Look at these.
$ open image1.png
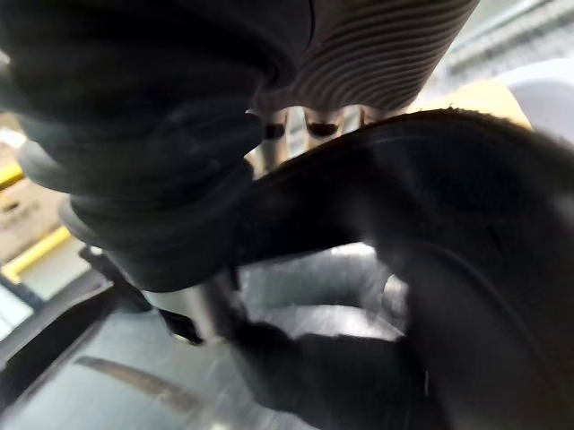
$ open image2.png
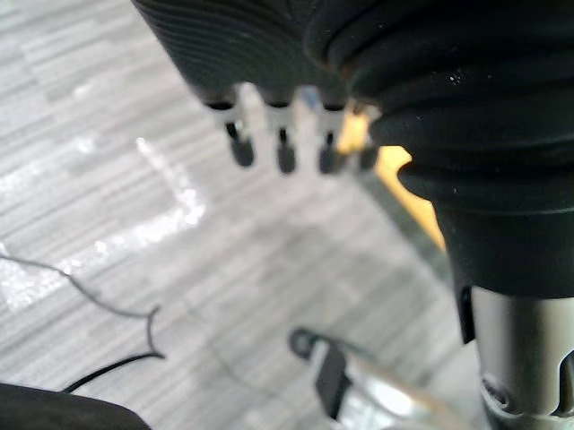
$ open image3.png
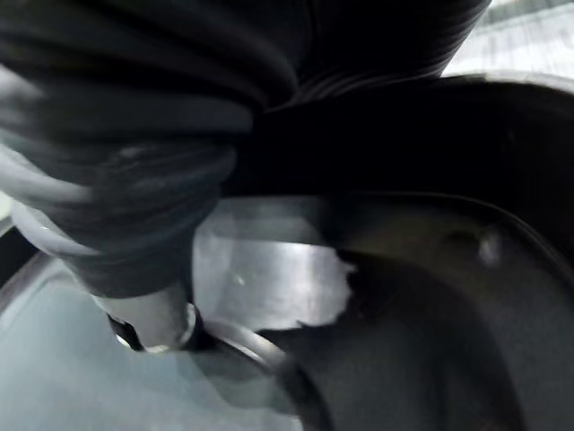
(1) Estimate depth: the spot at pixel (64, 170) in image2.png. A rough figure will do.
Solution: 61 cm.
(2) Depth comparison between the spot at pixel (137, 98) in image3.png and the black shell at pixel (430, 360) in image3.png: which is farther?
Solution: The black shell at pixel (430, 360) in image3.png.
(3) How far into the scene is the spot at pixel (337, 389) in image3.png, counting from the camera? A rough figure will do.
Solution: 11 cm.
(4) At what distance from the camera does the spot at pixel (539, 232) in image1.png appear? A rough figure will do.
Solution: 7 cm.
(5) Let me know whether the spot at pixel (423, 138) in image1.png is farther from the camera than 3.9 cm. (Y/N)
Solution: Y.
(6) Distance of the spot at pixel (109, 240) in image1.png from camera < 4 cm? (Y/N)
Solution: N.
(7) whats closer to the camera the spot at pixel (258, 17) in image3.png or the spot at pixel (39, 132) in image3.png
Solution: The spot at pixel (39, 132) in image3.png.
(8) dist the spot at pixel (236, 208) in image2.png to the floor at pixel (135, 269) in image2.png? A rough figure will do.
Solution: 24 cm.
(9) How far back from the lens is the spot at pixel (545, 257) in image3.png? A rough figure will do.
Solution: 10 cm.
